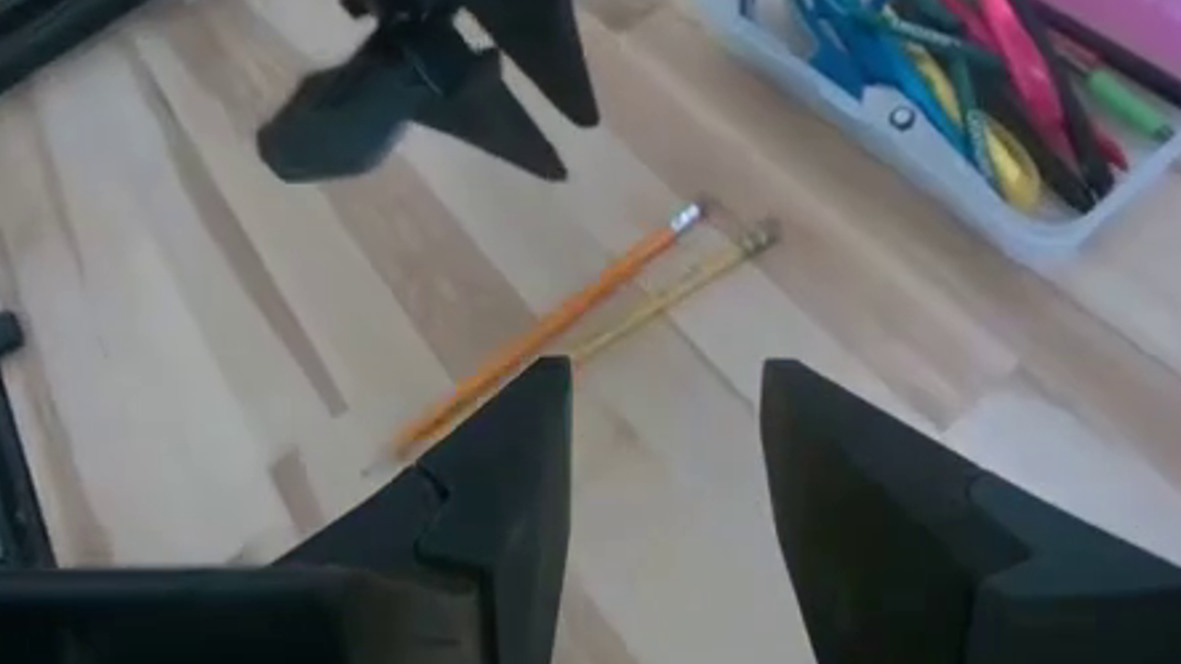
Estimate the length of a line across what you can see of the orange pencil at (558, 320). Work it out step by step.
Actual size ≈ 17.7 cm
Opposite edges: (392, 453), (703, 206)
Size in the image = √((703 - 392)² + (453 - 206)²) = 397 px
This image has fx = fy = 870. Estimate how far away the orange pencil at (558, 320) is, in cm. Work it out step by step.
Distance from the camera = focal length · actual size / size in the image = 870 · 17.7 / 397 = 38.8 cm
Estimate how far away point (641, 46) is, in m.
0.469
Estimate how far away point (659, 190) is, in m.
0.414
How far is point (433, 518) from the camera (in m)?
0.065
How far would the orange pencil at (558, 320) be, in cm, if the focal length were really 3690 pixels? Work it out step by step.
Distance from the camera = focal length · actual size / size in the image = 3690 · 17.7 / 397 = 164.5 cm
